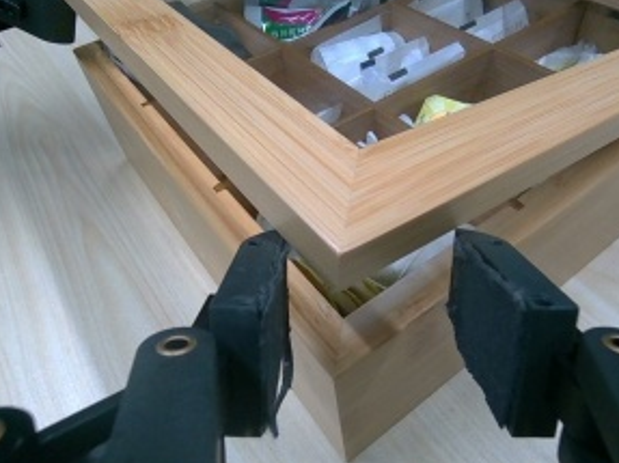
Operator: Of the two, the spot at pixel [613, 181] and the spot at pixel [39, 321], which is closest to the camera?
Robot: The spot at pixel [613, 181]
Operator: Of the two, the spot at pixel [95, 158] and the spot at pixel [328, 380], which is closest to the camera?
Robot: The spot at pixel [328, 380]
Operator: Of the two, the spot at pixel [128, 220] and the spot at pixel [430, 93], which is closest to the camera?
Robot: The spot at pixel [430, 93]
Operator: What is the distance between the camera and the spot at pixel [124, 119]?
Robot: 20.9 cm
